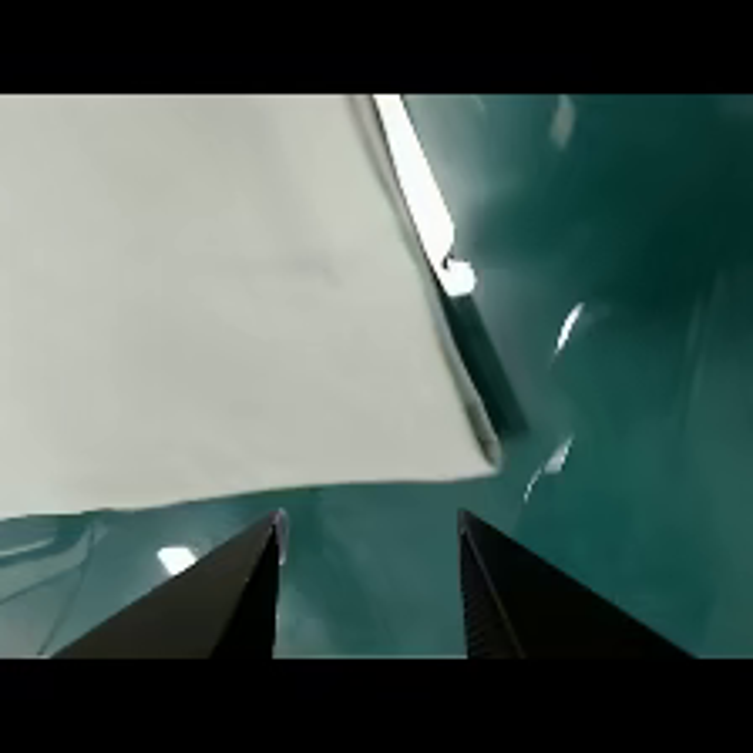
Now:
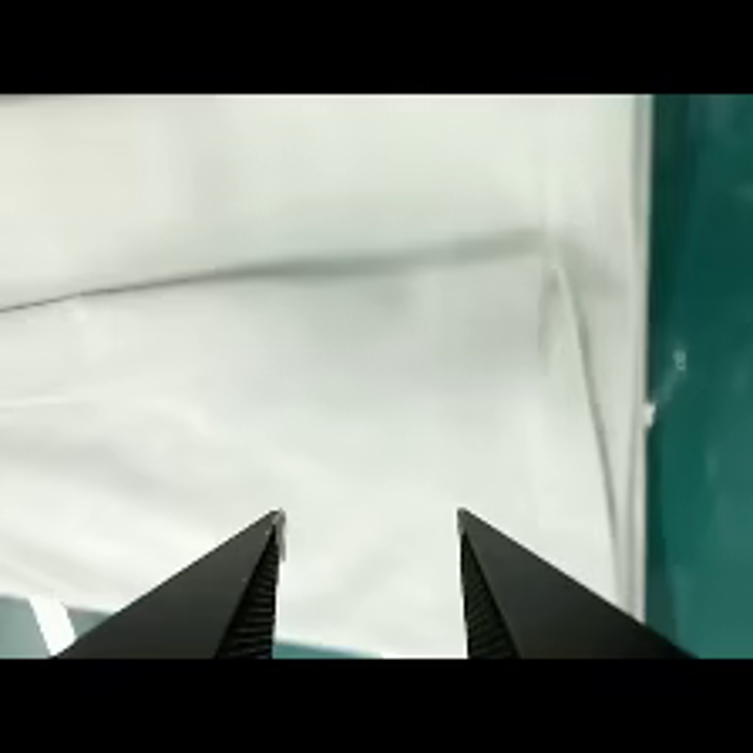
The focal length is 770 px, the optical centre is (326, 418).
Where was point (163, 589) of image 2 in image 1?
on the gripper
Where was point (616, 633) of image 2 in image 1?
on the gripper
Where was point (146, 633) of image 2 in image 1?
on the gripper
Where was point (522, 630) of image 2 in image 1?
on the gripper
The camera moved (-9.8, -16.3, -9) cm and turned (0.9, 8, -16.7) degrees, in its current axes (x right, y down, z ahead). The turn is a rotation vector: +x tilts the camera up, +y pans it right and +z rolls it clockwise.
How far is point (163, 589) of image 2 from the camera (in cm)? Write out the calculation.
Same point in image 1: it moves with the camera, so can't triangulate
Depth by eye ≈ 12.4 cm
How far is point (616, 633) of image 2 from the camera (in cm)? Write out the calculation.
Same point in image 1: it moves with the camera, so can't triangulate
Depth by eye ≈ 11.4 cm
